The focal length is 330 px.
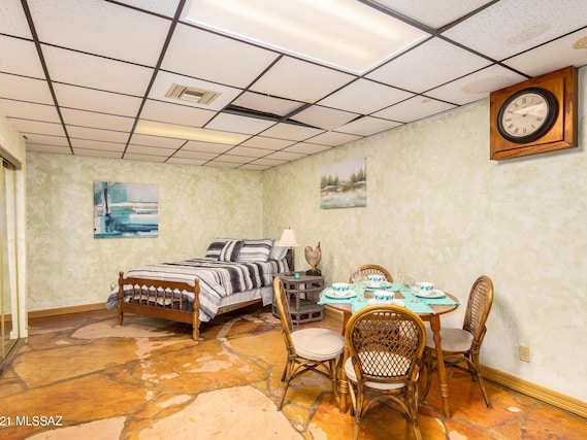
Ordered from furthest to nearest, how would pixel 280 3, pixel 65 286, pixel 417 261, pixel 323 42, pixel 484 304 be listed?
pixel 65 286
pixel 417 261
pixel 484 304
pixel 323 42
pixel 280 3

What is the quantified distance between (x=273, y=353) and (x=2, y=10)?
10.6 feet

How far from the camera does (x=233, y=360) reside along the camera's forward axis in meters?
3.32

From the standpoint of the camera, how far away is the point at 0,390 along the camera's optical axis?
2804 mm

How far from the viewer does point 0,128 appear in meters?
3.13

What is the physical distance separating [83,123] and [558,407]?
16.1 ft

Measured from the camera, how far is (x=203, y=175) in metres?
6.28

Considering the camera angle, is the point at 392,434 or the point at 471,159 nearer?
the point at 392,434

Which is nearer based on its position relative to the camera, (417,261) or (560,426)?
(560,426)

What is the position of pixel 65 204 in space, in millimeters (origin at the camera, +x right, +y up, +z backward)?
(-3520, 239, -5266)

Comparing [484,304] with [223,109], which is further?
[223,109]

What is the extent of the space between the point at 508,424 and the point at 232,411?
6.17ft

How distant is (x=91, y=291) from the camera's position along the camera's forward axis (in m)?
5.41

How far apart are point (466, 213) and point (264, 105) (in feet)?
6.92

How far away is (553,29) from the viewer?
69.5 inches

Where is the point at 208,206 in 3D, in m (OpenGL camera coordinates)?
(-1.60, 0.25, -6.35)

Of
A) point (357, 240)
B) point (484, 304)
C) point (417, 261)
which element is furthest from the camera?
point (357, 240)

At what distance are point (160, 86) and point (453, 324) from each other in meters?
3.37

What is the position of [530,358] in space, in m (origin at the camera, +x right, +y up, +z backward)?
(1.85, -1.08, -2.52)

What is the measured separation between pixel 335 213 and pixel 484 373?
8.50ft

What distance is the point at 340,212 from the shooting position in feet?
15.1

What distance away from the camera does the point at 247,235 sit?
674cm

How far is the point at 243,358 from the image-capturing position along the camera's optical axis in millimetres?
3362
